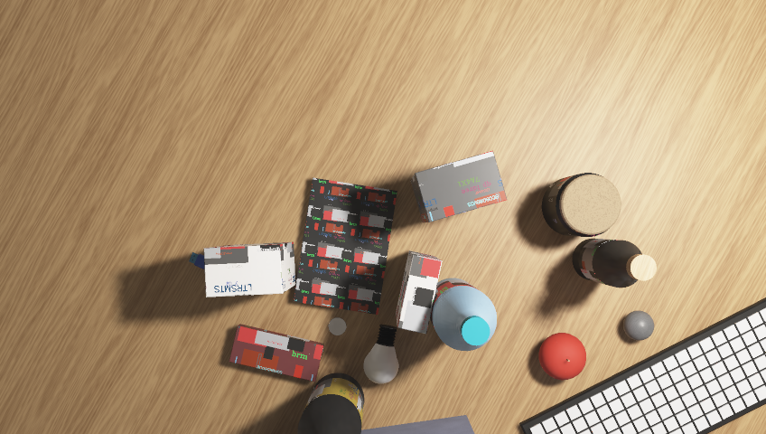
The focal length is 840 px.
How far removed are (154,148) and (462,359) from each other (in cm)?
53.1

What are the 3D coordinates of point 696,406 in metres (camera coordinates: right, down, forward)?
(0.439, 0.264, 1.178)

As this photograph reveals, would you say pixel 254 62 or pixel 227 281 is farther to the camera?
pixel 254 62

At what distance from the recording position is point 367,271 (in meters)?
1.180

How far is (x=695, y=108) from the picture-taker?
1.199 m

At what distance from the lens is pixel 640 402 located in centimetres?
117.8

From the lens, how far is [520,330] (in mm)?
1196

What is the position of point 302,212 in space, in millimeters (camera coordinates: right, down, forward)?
(-115, -6, 1197)

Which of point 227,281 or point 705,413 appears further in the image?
point 705,413

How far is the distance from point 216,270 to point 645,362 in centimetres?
60.7

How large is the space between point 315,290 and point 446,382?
227 millimetres

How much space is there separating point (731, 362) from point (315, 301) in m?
0.587

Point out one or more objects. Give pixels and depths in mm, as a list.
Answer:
- box (276, 353): 1171 mm

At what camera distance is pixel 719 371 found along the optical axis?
3.865ft

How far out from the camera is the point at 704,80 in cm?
119.9

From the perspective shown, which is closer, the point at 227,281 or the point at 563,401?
the point at 227,281

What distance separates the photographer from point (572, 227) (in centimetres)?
107.6

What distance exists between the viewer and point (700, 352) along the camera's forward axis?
3.866 feet
